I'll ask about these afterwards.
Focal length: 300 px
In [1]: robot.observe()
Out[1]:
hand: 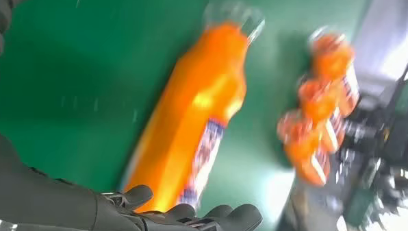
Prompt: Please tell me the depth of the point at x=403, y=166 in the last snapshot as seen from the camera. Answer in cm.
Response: 72.1 cm

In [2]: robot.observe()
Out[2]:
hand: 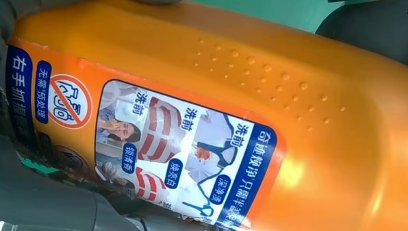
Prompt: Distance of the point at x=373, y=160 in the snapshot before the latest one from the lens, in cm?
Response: 77.5 cm

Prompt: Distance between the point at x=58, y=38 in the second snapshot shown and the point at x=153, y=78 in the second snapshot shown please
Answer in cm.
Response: 3.4 cm

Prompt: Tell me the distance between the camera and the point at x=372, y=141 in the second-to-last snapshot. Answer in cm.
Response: 77.2 cm

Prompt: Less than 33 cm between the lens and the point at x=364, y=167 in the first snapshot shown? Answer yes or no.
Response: no

